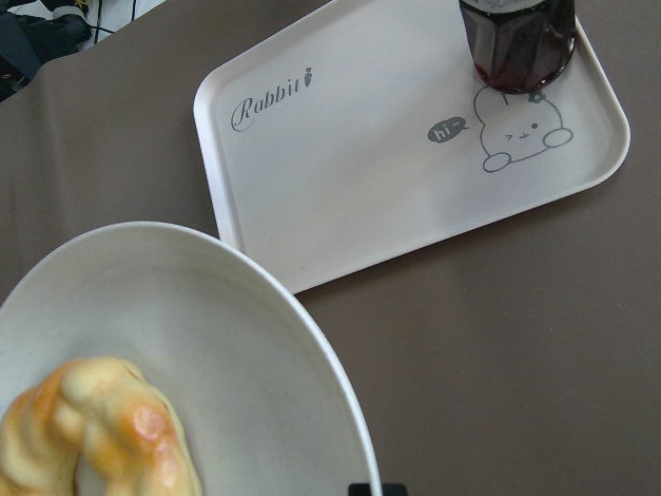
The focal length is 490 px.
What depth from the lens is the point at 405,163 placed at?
0.368 m

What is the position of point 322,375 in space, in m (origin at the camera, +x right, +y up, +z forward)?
(-0.003, -0.042, 0.163)

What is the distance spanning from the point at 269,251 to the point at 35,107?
37.4 centimetres

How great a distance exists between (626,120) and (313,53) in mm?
246

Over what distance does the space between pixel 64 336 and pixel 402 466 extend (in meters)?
0.236

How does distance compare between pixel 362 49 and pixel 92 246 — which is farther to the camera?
pixel 362 49

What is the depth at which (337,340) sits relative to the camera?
1.221 feet

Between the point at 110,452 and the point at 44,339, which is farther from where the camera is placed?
the point at 44,339

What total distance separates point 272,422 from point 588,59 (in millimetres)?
303

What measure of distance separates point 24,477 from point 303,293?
225mm

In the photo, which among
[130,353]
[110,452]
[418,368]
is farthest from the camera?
[418,368]

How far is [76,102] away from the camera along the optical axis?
0.539 meters

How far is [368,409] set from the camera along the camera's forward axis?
354 millimetres

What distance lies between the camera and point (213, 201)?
426 mm

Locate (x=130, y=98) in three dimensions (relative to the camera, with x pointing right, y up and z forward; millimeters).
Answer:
(-207, 154, 505)

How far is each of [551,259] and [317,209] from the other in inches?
6.95

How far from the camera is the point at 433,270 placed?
349mm

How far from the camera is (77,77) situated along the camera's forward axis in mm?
545

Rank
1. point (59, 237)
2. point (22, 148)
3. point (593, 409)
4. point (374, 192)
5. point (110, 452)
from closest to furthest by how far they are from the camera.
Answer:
point (110, 452)
point (593, 409)
point (374, 192)
point (59, 237)
point (22, 148)

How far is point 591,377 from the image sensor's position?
11.78 inches

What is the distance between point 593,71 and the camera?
0.319 m

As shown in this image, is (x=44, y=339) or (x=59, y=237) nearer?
(x=44, y=339)

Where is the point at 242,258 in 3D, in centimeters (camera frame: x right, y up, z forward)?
(-3.1, -0.4, 17.3)
